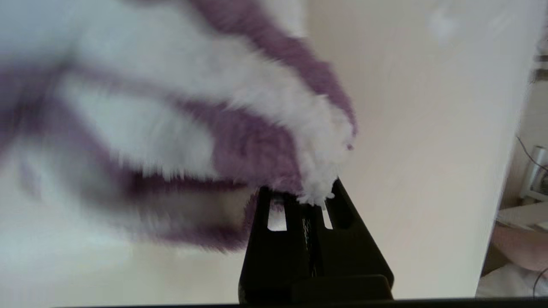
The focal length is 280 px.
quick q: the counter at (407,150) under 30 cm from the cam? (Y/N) Y
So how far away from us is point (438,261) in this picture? ~19.8 cm
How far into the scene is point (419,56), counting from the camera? ~13.8 cm
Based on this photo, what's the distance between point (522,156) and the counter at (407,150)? ~174.7 cm
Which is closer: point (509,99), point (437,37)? point (437,37)
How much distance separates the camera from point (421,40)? ~13.6 cm
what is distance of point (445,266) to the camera ~20.2 cm
